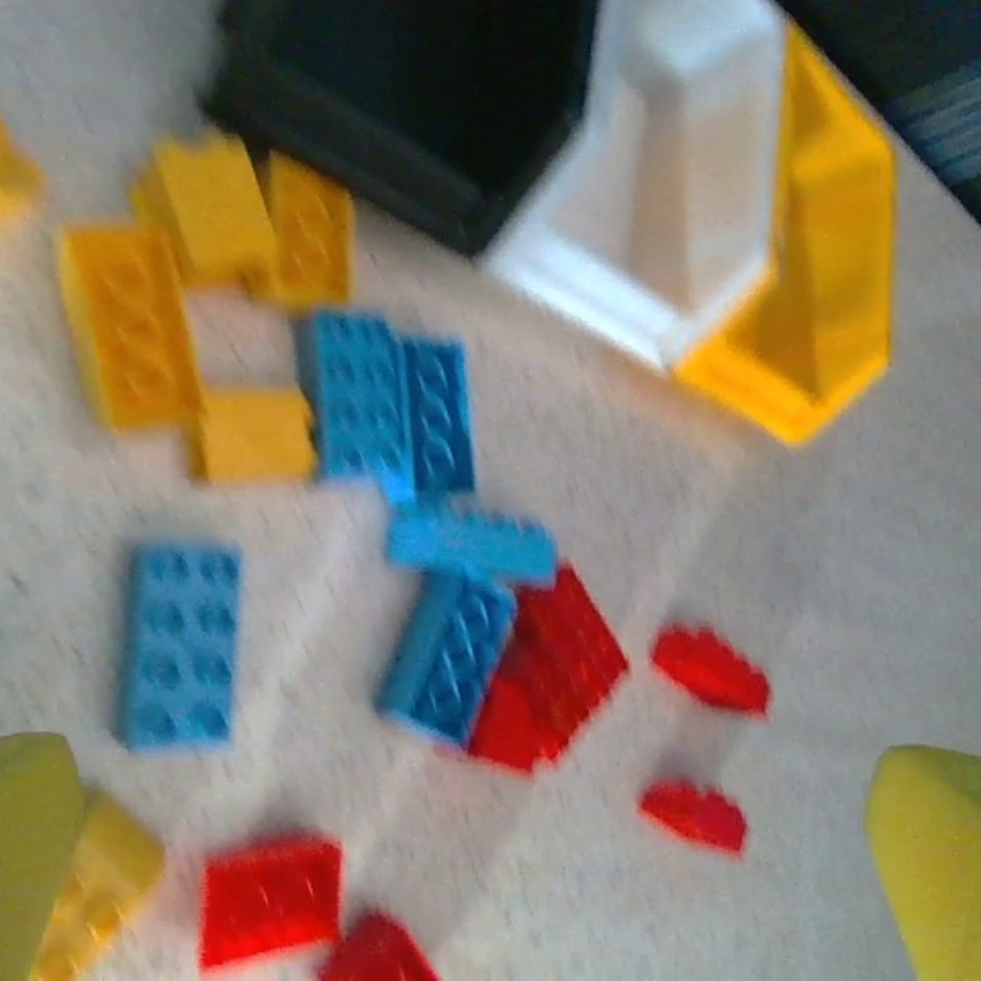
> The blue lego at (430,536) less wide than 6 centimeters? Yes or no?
yes
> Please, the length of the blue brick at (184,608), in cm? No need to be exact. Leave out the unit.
6
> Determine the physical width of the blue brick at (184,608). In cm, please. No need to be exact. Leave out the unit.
3
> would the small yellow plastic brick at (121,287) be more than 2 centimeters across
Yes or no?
yes
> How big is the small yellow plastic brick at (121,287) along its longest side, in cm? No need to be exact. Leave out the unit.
6
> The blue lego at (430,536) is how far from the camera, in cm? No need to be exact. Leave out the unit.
30
